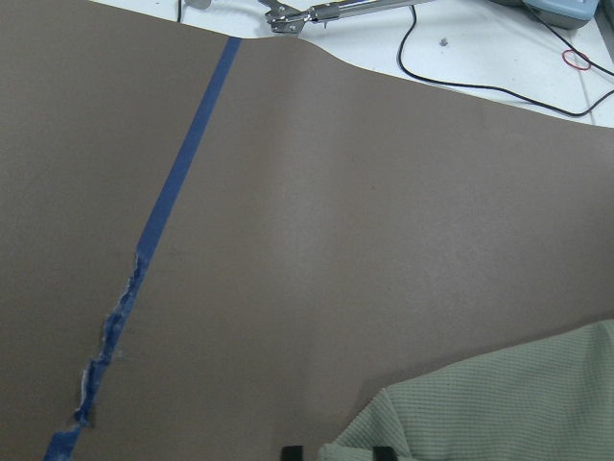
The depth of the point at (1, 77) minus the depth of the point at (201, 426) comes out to 0.088 m.
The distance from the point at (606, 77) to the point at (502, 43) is 0.150 m.
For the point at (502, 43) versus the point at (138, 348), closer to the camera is the point at (138, 348).
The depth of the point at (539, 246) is 0.287 m.
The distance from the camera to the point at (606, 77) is 0.601 m.
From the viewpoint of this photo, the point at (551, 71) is 0.587 m away.
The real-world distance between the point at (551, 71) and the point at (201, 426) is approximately 0.613 m.
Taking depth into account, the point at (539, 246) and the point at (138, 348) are 0.246 m apart.
